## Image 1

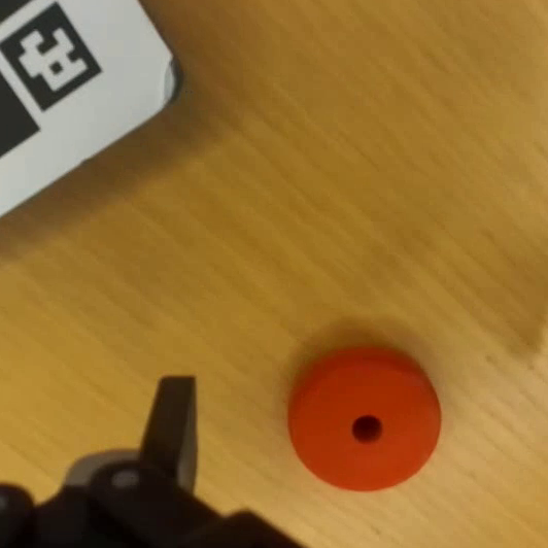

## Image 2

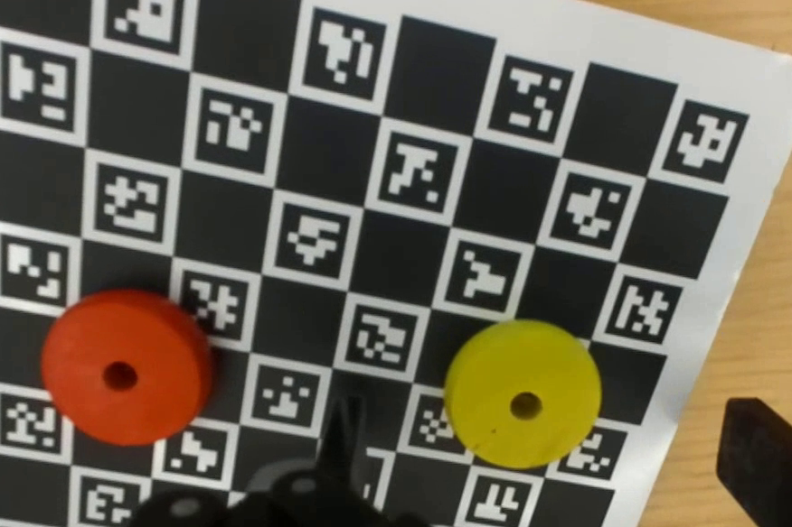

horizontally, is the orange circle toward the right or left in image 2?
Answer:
Left.
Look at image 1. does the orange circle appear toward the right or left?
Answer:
Right.
